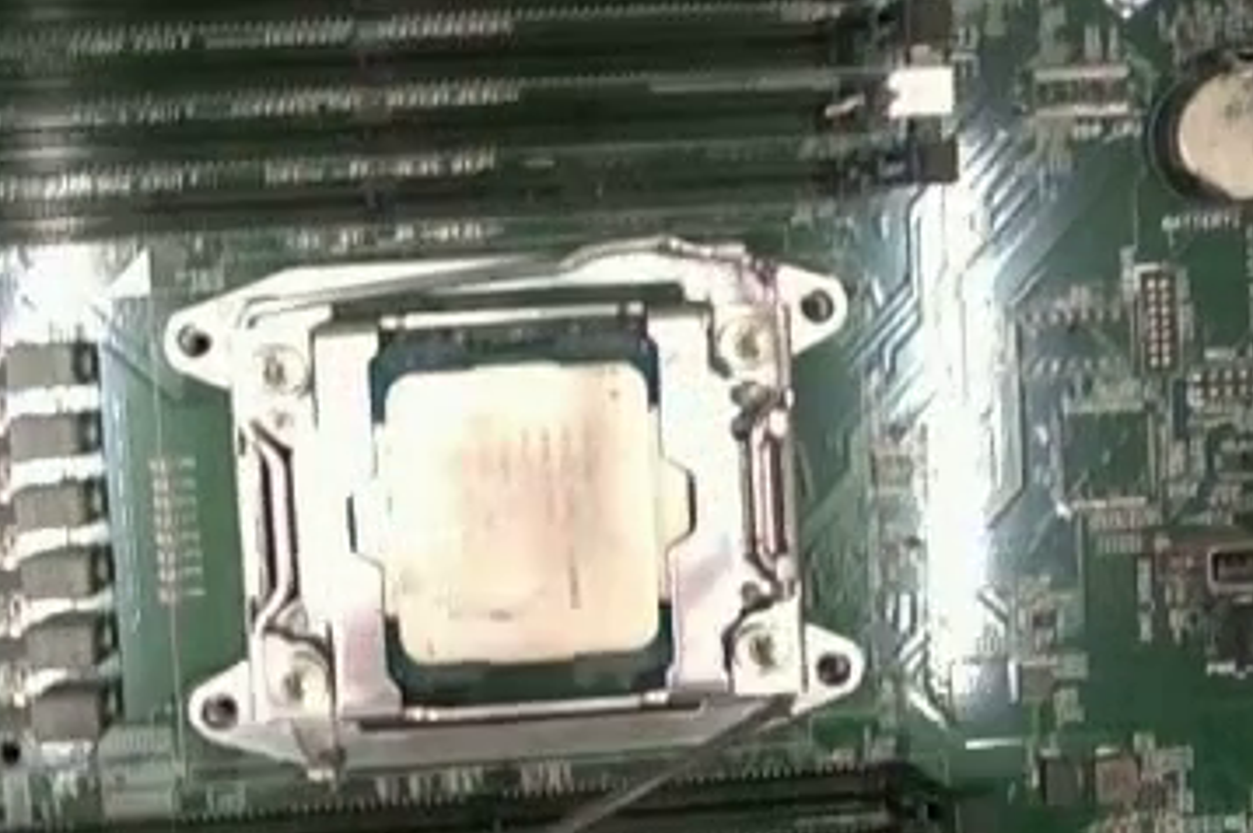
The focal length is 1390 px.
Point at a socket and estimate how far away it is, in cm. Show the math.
Location: (299, 502)
Endpoints: (242, 515), (794, 484)
Apparent span = √((794 − 242)² + (515 − 484)²) = 553 px
Physical span ≈ 8.3 cm
Depth = focal length × physical span ÷ apparent span = 1390 × 8.3 ÷ 553 = 20.9 cm
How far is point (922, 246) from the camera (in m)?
0.22
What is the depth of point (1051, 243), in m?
0.22
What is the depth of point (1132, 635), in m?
0.22
